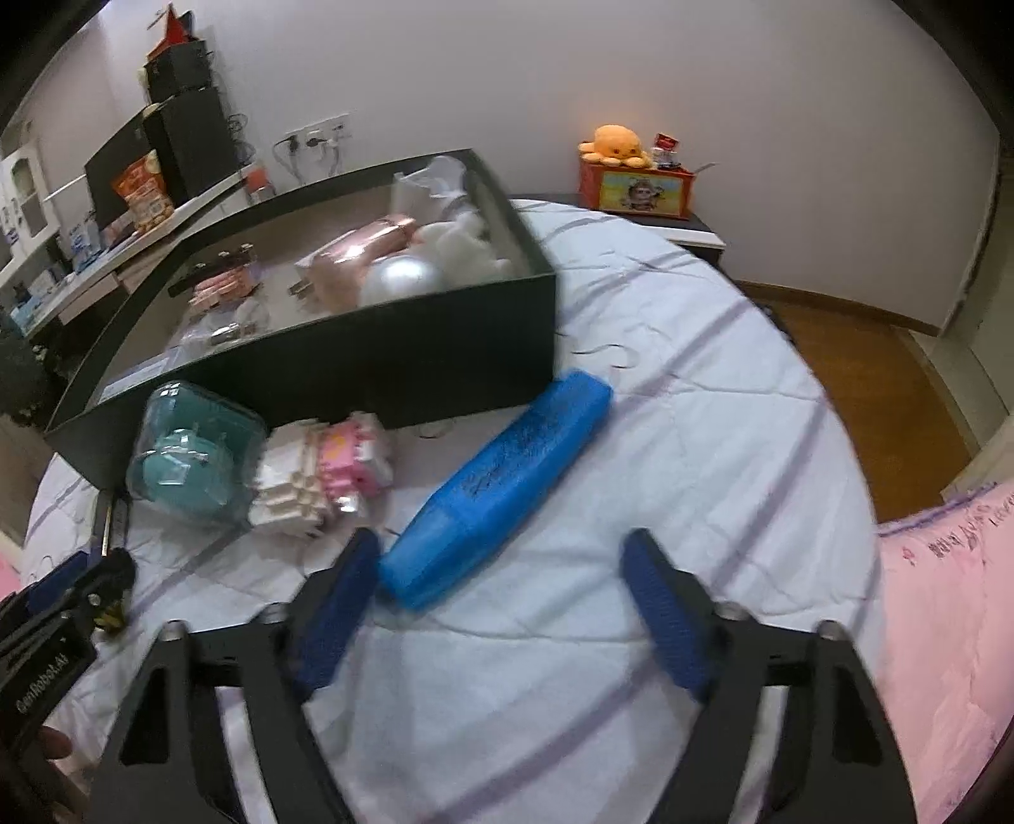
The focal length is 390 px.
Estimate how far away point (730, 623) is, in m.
0.06
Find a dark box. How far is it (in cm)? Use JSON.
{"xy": [469, 350], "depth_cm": 12.8}
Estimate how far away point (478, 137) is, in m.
0.98
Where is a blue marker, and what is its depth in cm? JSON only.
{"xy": [473, 513], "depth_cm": 11.0}
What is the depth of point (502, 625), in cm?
10.3
